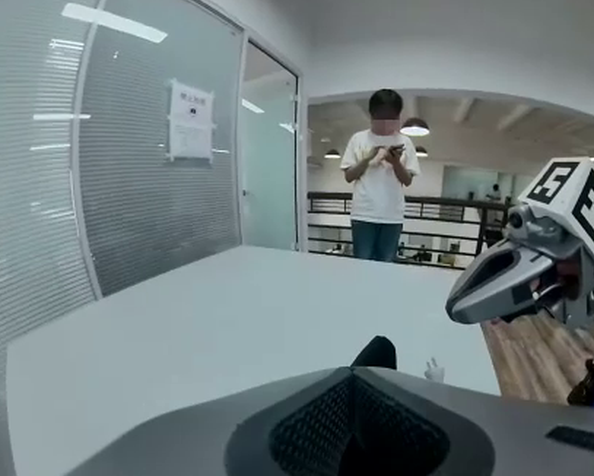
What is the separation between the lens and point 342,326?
420mm

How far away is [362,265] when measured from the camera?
77.4 cm

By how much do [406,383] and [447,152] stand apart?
6.66 metres

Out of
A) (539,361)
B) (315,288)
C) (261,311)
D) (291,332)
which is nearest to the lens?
(291,332)

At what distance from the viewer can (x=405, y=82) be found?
6.133 feet

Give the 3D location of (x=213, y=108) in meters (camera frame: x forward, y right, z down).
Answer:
(1.450, -0.601, -0.888)

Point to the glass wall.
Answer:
[159, 216]

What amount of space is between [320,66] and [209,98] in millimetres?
1641

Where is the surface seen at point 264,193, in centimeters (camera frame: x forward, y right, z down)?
(211.3, -30.5, -41.8)

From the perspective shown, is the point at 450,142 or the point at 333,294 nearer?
the point at 333,294

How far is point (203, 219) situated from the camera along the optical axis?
1509mm

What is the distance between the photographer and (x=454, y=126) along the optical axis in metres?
4.62

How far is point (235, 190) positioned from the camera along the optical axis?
68.03 inches

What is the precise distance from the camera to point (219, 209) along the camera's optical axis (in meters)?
1.62

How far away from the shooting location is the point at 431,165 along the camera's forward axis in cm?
530.6

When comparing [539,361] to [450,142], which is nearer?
[539,361]

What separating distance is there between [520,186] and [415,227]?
488.7cm

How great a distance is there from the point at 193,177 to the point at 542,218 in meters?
1.60

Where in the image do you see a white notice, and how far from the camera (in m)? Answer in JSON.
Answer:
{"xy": [190, 119], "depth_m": 1.317}
